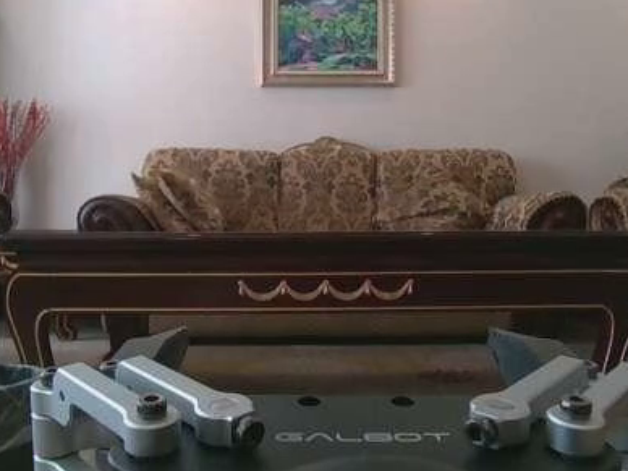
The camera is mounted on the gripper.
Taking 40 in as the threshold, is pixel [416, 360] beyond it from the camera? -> yes
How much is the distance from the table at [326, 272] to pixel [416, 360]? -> Around 101.8 cm, point to point.
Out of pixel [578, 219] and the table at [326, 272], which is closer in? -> Should be the table at [326, 272].
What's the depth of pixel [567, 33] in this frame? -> I'd estimate 375.8 cm.
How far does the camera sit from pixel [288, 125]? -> It's about 374.1 cm away.
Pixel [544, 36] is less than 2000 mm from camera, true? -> no
